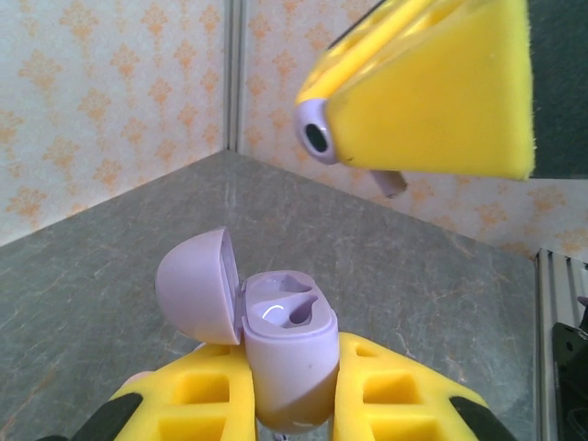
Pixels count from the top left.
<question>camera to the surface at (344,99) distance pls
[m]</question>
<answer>0.072 m</answer>
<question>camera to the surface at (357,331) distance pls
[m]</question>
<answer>0.464 m</answer>
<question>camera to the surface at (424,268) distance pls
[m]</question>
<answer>0.588 m</answer>
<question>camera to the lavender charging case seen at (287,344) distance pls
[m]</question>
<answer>0.067 m</answer>
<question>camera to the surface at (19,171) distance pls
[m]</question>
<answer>0.536 m</answer>
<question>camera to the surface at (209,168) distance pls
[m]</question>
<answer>0.806 m</answer>
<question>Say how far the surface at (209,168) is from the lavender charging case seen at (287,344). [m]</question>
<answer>0.773 m</answer>
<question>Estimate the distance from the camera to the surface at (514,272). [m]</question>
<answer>0.607 m</answer>
